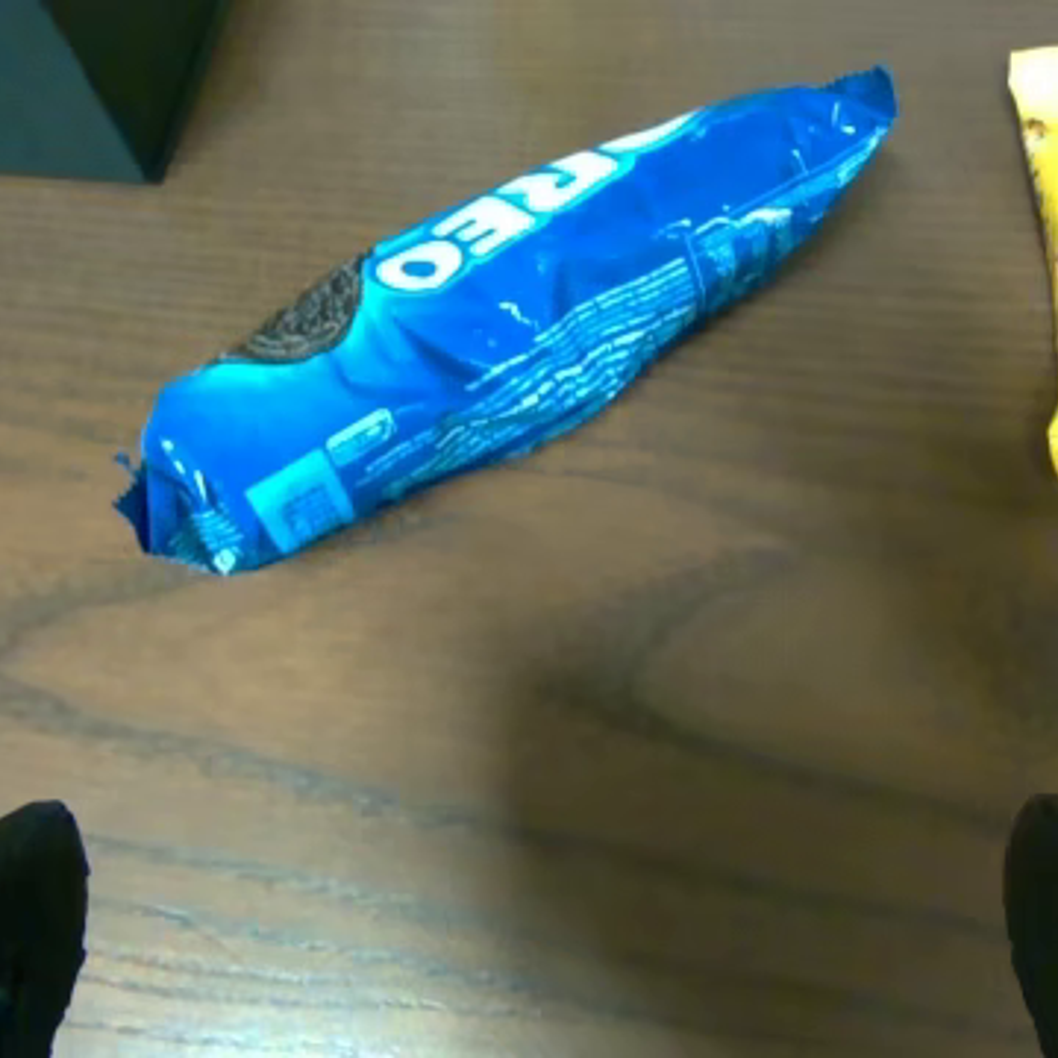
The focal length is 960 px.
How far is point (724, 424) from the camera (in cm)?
22.1
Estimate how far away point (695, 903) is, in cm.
18.2
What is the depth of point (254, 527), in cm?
18.4
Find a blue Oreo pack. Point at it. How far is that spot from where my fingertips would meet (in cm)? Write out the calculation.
Where the fingertips would meet: pixel (529, 875), depth: about 9.5 cm
Blue Oreo pack: pixel (465, 342), depth: about 19.3 cm
Ahead = object depth - fingertip depth = 19.3 - 9.5 = 9.8 cm
Right of the fingertips: about -1.3 cm
Down from the fingertips: about -7.2 cm
Straight-line distance = sqrt(ahead^2 + right^2 + down^2) = sqrt(9.8^2 + (-1.3)^2 + (-7.2)^2) = 12.2 cm
